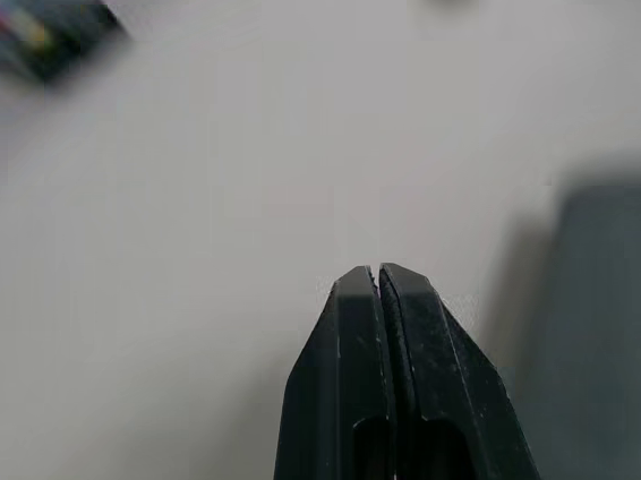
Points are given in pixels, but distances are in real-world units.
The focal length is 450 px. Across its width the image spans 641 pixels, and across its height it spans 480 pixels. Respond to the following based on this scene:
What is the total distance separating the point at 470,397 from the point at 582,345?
0.096 metres

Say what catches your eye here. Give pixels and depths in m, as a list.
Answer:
- case (623, 343): 0.129 m

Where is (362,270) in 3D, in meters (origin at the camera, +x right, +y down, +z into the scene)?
(0.009, 0.006, 0.090)

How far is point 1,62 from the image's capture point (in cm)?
40.9

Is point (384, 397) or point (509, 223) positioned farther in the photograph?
point (509, 223)

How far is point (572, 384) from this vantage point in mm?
129

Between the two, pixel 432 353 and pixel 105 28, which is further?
pixel 105 28

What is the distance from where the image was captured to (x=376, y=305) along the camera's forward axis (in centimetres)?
7.6

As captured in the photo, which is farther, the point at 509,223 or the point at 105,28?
the point at 105,28

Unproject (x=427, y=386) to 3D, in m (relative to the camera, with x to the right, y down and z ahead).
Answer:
(0.015, 0.020, 0.060)

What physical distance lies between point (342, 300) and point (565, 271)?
11.1 cm

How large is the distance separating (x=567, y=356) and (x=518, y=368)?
0.050 feet

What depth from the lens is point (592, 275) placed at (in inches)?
5.72

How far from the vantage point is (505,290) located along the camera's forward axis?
15.6 cm

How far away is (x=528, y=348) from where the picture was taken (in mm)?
141

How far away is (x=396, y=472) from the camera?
63 millimetres

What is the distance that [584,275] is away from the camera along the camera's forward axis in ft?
0.481

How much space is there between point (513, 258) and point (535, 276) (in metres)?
0.011
